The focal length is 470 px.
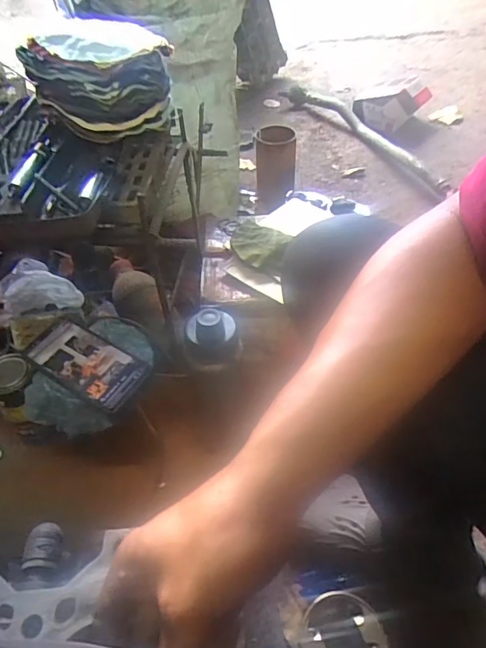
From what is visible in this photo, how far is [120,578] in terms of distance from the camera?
0.872 feet

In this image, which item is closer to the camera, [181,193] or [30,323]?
[30,323]

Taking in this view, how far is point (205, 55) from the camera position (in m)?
0.953

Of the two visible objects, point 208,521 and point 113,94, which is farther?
point 113,94

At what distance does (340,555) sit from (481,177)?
18.65 inches

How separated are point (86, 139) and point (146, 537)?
56.4 cm

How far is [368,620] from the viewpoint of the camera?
0.500m

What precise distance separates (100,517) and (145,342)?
0.273 metres

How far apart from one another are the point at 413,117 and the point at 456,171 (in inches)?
12.72

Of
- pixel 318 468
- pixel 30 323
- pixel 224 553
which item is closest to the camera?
pixel 224 553

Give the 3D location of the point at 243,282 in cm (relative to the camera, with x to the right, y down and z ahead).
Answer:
(0.0, -6.7, 75.9)

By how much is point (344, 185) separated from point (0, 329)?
2.952ft

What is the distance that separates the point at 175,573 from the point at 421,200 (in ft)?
3.629

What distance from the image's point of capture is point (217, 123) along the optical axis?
1.068 m

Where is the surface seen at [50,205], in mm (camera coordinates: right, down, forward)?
(-231, -142, 566)

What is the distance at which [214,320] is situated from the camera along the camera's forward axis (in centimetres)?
55.9

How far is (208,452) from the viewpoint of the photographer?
0.752 metres

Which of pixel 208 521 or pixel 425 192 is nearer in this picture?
pixel 208 521

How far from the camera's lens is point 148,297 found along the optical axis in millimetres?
822

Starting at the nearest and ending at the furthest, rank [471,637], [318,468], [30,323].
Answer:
[318,468]
[471,637]
[30,323]

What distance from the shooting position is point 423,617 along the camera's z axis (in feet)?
1.842

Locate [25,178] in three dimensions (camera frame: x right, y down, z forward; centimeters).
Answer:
(-25.4, -17.0, 55.2)

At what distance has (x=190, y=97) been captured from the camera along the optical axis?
0.971 metres
